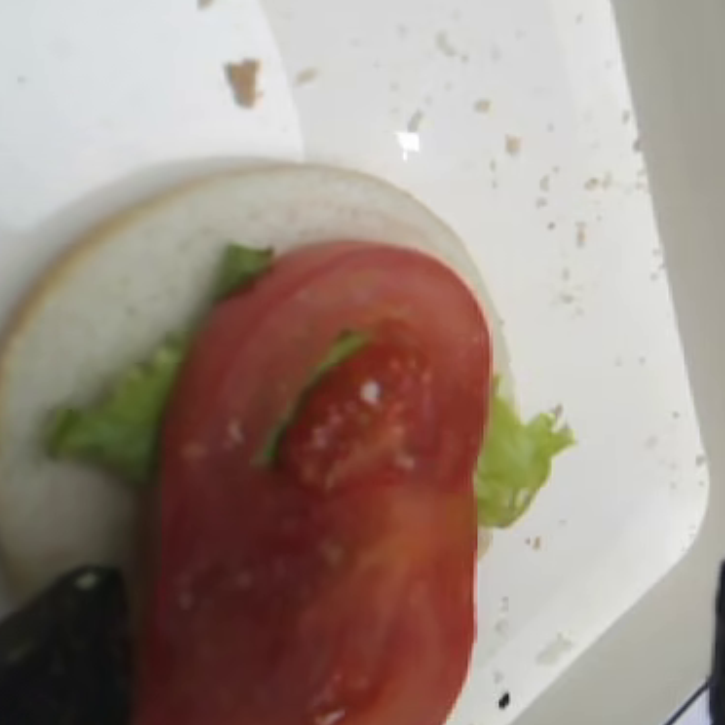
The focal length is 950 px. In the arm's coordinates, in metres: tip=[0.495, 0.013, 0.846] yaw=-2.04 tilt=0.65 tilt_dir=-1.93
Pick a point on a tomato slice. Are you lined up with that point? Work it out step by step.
Tomato slice: pixel (320, 552)
Spot straight below the gripper: (312, 556)
Gap right in the picture ≈ 0.002 m
Gap up in the picture ≈ 0.001 m
Picture right, in the arm's axes = (cos(yaw), sin(yaw)) = (cos(-2.04), sin(-2.04)) = (-0.452, -0.892)
Picture up, in the arm's axes = (-sin(yaw), cos(yaw)) = (0.892, -0.452)
Move = gap right × picture right + gap up × picture up = 0.002 × (-0.452, -0.892) + 0.001 × (0.892, -0.452) = (0.000, -0.002) m
Target = tip + move = (0.495, 0.013) + (0.000, -0.002) = (0.495, 0.011) m
Distance to move = √(0.000² + (-0.002)²) = 0.002 m
Lined up (within 0.02 m)? 0.002 < 0.02, so yes
